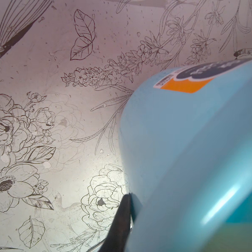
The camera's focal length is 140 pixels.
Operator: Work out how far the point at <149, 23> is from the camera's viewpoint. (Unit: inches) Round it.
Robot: Approximately 9 in.
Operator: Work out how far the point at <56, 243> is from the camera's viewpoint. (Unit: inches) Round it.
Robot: Approximately 11 in.
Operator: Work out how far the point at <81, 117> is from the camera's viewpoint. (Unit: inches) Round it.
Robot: Approximately 9 in.
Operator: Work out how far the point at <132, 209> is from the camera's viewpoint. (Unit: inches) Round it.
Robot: Approximately 3 in.
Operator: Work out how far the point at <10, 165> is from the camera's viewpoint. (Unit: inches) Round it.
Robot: Approximately 9 in.
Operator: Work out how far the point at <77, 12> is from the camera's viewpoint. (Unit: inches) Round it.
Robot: Approximately 8 in.
